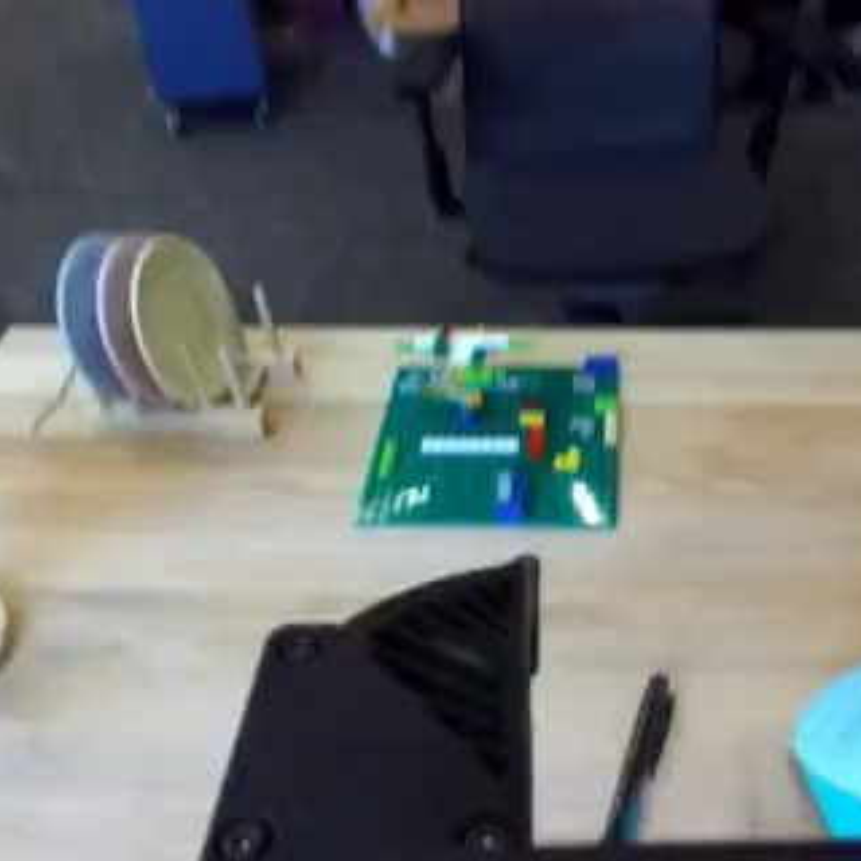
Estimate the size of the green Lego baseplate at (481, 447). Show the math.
Physical size ≈ 16.2 cm
Edge pixels: (375, 447), (620, 447)
Apparent size = 620 − 375 = 245 px
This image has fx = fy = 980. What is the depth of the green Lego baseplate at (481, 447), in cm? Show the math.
Distance from the camera = focal length × physical size ÷ apparent size = 980 × 16.2 ÷ 245 = 64.8 cm
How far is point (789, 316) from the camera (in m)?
2.405
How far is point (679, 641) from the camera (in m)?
0.532
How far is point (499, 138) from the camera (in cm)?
185.8
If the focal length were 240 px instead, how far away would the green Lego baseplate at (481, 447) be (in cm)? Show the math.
Distance from the camera = focal length × physical size ÷ apparent size = 240 × 16.2 ÷ 245 = 15.9 cm
